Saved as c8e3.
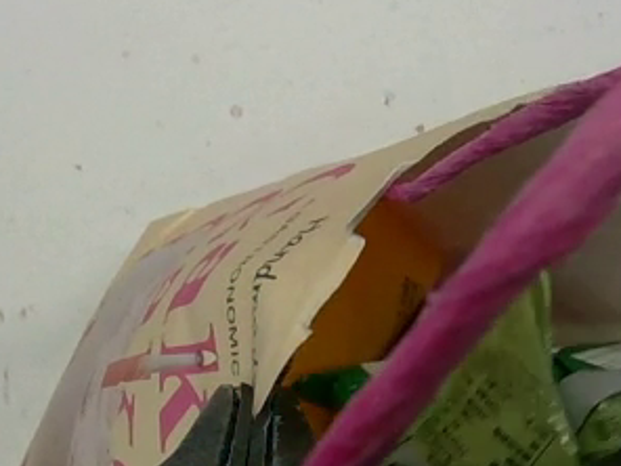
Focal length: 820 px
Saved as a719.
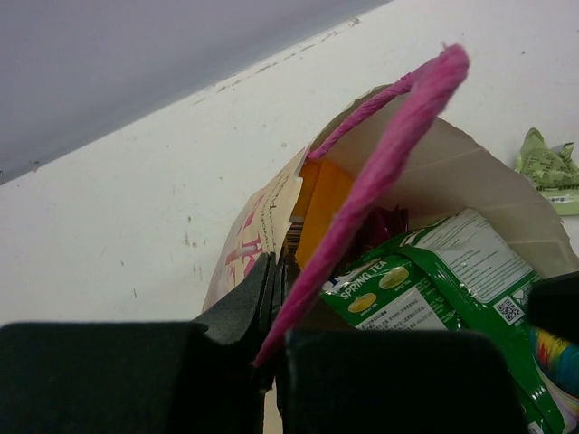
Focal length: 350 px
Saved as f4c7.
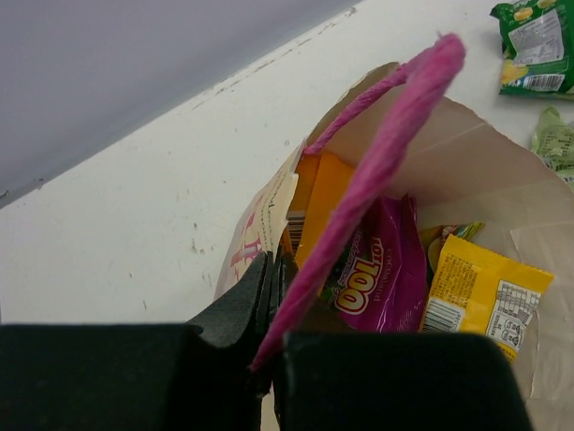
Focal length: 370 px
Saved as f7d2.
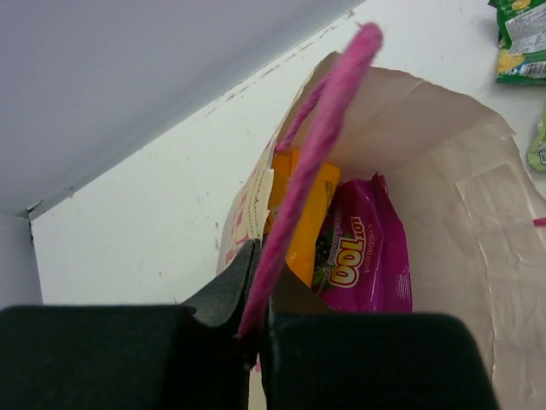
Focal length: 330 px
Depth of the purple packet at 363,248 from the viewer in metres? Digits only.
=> 0.28
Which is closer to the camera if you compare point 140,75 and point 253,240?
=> point 253,240
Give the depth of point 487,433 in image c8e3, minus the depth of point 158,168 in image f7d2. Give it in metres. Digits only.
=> -0.35
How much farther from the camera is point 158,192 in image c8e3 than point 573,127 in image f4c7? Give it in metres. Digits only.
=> 0.11
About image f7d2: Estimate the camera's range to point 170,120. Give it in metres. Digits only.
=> 0.58
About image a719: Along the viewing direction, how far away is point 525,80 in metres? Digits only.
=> 0.45
